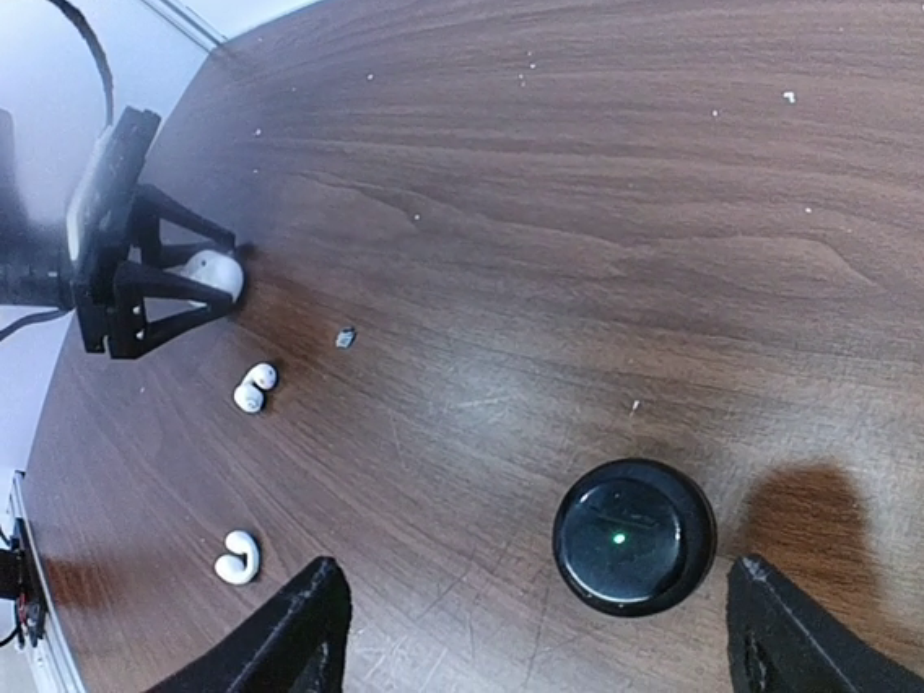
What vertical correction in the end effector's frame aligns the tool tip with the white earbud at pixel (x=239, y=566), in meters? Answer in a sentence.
You'd move 0.131 m down.
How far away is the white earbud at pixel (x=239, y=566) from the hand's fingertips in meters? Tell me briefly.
0.219 m, roughly.
